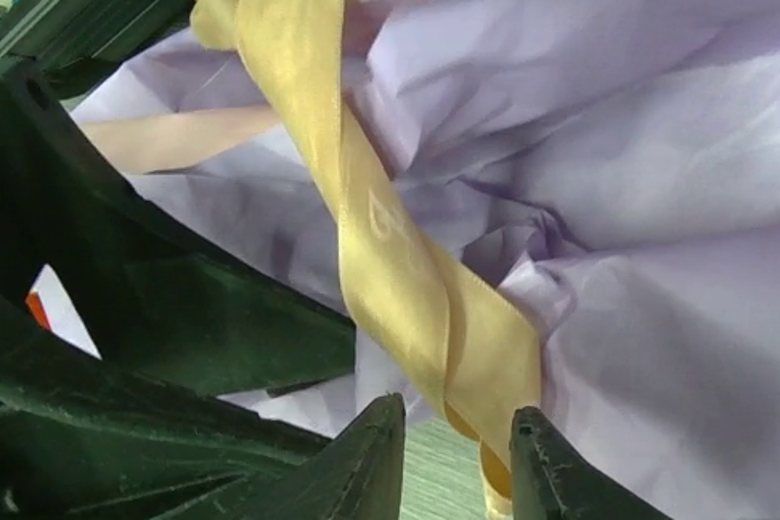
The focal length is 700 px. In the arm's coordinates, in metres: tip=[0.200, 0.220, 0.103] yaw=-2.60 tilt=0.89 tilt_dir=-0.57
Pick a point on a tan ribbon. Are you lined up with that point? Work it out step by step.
Tan ribbon: pixel (461, 342)
Going straight down, the gripper lands at: (455, 418)
Error right in the picture ≈ 0.001 m
Error up in the picture ≈ 0.017 m
Picture right, in the arm's axes = (cos(yaw), sin(yaw)) = (cos(-2.60), sin(-2.60)) = (-0.857, -0.516)
Picture up, in the arm's axes = (-sin(yaw), cos(yaw)) = (0.516, -0.857)
Move = error right * picture right + error up * picture up = 0.001 * (-0.857, -0.516) + 0.017 * (0.516, -0.857) = (0.008, -0.015) m
Target = tip + move = (0.200, 0.220) + (0.008, -0.015) = (0.208, 0.205) m
Length of the move = sqrt(0.008^2 + (-0.015)^2) = 0.017 m
Lined up (within 0.02 m)? 0.017 < 0.02, so yes
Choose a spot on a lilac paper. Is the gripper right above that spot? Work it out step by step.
Lilac paper: pixel (670, 125)
Going straight down, the gripper lands at: (455, 418)
Error right in the picture ≈ 0.033 m
Error up in the picture ≈ 0.068 m
Picture right, in the arm's axes = (cos(yaw), sin(yaw)) = (cos(-2.60), sin(-2.60)) = (-0.857, -0.516)
Picture up, in the arm's axes = (-sin(yaw), cos(yaw)) = (0.516, -0.857)
Move = error right * picture right + error up * picture up = 0.033 * (-0.857, -0.516) + 0.068 * (0.516, -0.857) = (0.007, -0.075) m
Target = tip + move = (0.200, 0.220) + (0.007, -0.075) = (0.207, 0.145) m
Length of the move = sqrt(0.007^2 + (-0.075)^2) = 0.075 m
Lined up (within 0.02 m)? 0.075 >= 0.02, so no
